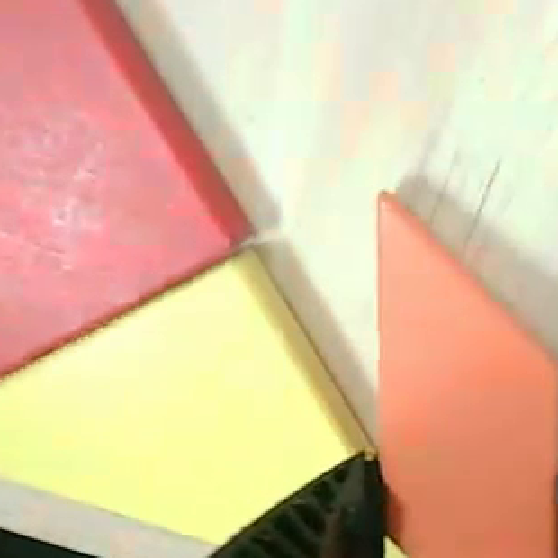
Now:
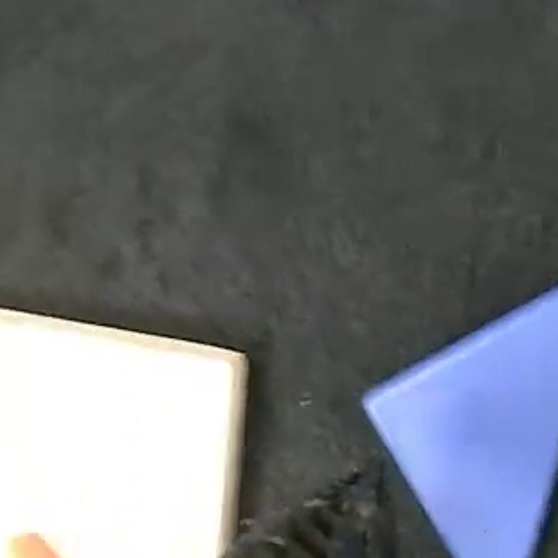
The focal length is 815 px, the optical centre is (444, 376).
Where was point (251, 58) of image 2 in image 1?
out of view
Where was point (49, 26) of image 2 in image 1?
out of view
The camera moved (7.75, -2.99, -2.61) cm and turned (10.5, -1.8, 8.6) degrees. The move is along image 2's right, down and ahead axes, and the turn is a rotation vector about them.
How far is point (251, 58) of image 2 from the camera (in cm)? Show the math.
In image 1: out of view, so can't triangulate
Depth ≈ 13.3 cm
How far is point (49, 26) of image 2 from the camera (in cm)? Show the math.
In image 1: out of view, so can't triangulate
Depth ≈ 13.3 cm
